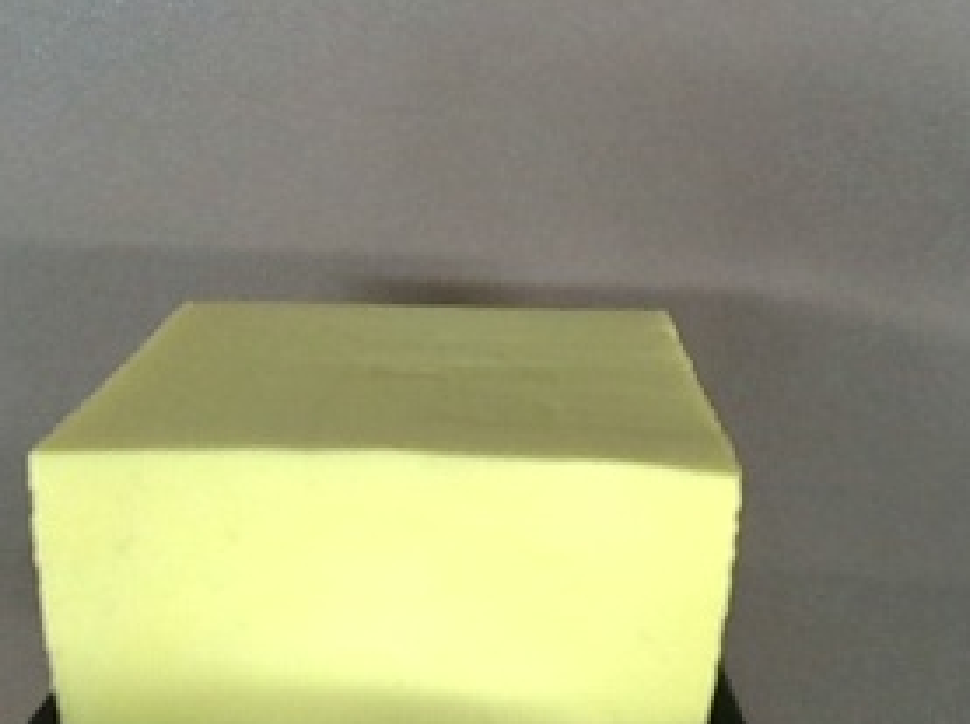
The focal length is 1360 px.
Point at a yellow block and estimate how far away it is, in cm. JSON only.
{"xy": [386, 568], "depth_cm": 12.0}
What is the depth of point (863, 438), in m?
0.221
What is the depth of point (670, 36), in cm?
21.4
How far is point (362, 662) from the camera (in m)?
0.122
